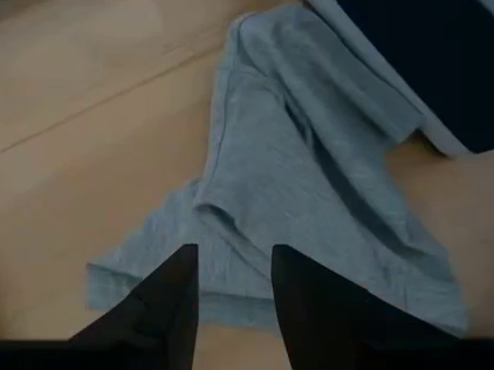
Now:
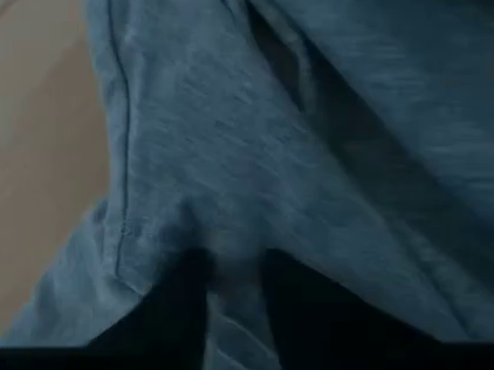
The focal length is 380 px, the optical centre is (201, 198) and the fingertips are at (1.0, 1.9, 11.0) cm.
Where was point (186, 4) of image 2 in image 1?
[260, 94]
